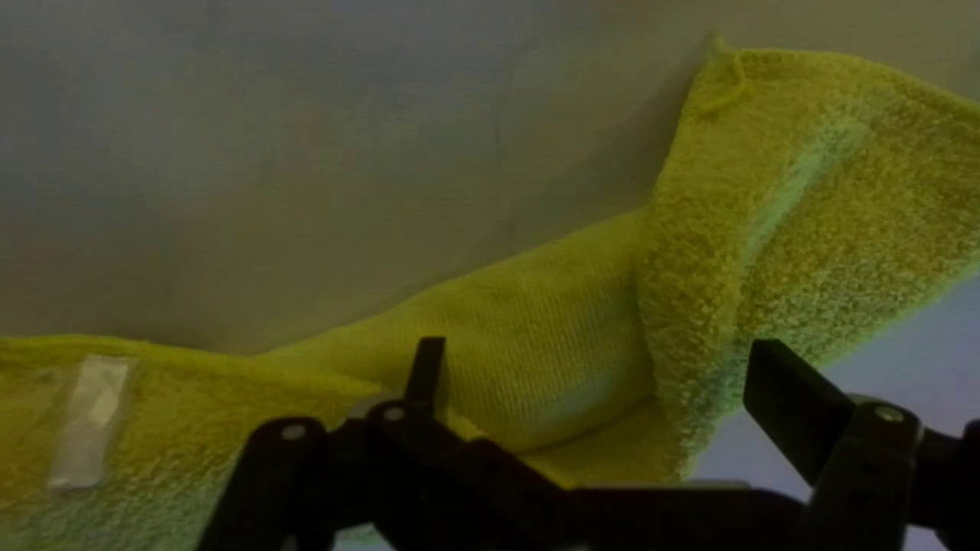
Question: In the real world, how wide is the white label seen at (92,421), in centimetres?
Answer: That'd be about 1.4 cm.

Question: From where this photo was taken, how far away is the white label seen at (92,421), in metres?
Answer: 0.159 m.

